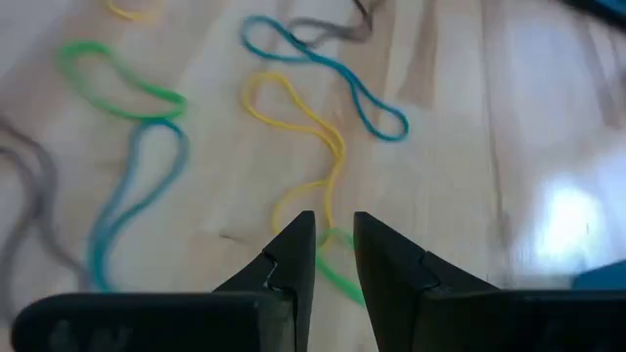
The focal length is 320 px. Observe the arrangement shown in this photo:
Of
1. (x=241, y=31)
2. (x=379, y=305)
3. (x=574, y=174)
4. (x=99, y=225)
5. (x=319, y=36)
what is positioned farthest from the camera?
(x=574, y=174)

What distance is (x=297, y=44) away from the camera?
0.238 metres

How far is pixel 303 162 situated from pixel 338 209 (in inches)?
1.40

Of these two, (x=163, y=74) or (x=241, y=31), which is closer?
(x=163, y=74)

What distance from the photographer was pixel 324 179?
0.640ft

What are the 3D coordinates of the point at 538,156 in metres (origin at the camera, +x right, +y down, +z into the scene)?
(0.191, -0.014, 0.265)

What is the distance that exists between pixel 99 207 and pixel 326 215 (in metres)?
0.116

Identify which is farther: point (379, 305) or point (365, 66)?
point (365, 66)

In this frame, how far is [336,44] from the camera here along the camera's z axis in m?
0.251

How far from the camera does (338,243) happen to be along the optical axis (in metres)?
0.180

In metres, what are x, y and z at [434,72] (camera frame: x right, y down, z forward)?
(0.106, -0.087, 0.273)

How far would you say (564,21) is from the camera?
394 millimetres

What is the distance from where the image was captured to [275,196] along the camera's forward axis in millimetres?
181

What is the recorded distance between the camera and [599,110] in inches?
12.84

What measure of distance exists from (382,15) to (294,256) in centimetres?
27.7

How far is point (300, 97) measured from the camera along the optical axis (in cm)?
21.7

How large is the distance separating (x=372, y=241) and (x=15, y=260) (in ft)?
0.496
